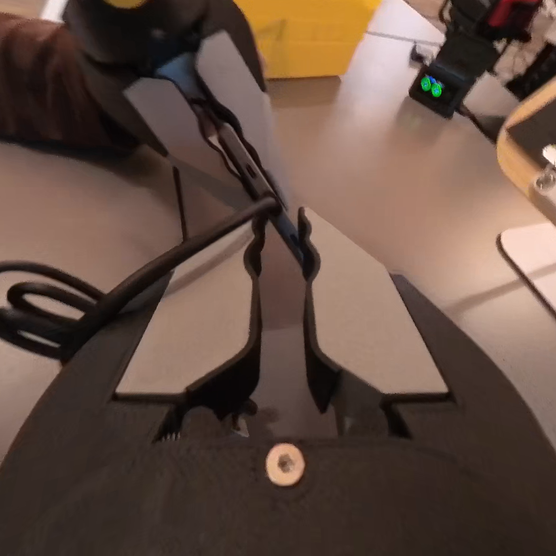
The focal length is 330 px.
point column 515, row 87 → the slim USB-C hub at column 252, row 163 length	113.2 inches.
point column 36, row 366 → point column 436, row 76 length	21.5 inches.
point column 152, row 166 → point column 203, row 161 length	5.4 inches.
